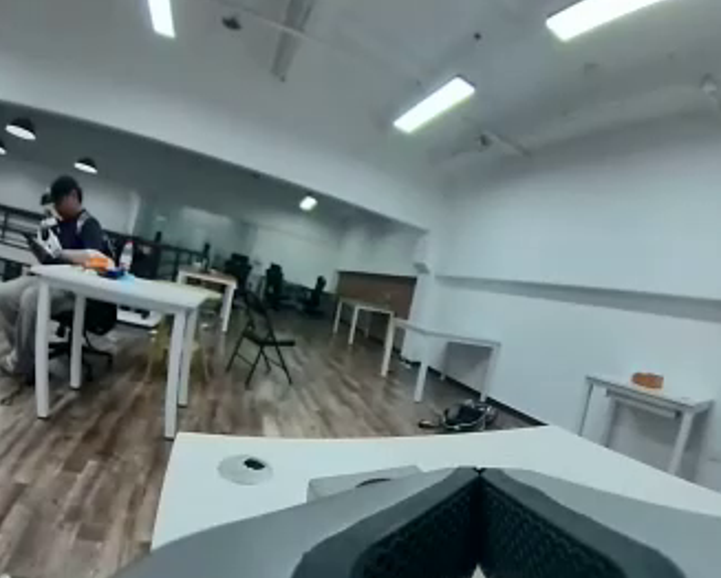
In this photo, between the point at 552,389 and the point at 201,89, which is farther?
the point at 201,89

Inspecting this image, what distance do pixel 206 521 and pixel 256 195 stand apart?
235.20 inches

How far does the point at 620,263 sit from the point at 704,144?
1.234m

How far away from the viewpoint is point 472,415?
2718mm

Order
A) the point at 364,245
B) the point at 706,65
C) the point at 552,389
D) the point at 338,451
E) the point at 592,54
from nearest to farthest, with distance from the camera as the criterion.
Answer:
the point at 338,451 < the point at 706,65 < the point at 592,54 < the point at 552,389 < the point at 364,245

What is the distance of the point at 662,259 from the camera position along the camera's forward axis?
6.060 ft

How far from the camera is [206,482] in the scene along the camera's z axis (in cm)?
34.3

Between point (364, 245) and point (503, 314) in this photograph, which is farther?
point (364, 245)

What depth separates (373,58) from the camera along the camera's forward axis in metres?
3.283

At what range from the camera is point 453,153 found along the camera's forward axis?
4.295 metres

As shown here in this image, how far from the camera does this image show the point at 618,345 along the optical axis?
2.164m

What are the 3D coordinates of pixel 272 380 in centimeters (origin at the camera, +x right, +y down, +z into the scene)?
(-83.1, 82.2, 312.3)

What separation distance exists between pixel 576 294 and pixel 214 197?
549.6 centimetres

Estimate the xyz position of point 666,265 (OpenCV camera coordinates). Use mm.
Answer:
(2263, -214, 1810)

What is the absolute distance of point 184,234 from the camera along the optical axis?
216.73 inches

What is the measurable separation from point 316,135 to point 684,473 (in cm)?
525.4

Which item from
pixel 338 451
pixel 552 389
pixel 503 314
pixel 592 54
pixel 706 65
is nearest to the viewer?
pixel 338 451

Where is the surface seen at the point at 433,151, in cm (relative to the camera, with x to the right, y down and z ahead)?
(99.5, -208.0, 475.6)

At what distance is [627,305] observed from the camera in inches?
84.56

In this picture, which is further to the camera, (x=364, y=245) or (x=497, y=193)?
(x=364, y=245)

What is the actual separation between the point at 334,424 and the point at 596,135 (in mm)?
3553

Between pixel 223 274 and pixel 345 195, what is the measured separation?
2.251 meters

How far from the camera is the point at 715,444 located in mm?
1261
